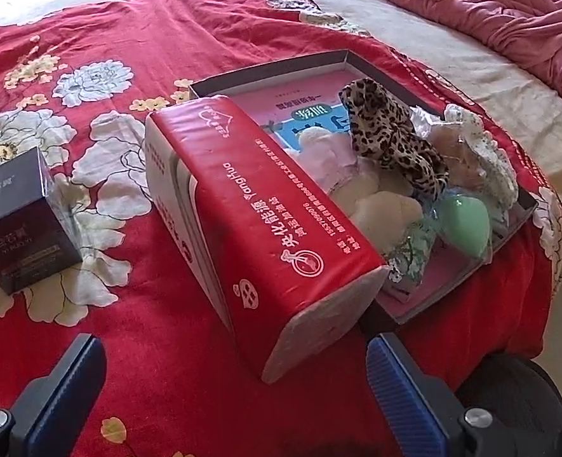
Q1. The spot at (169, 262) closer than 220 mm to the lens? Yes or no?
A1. no

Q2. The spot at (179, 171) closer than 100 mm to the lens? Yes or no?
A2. no

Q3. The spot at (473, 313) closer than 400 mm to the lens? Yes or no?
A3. yes

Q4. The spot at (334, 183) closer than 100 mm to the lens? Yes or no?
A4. no

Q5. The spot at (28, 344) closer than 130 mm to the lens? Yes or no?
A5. no

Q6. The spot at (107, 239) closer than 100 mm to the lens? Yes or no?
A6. no

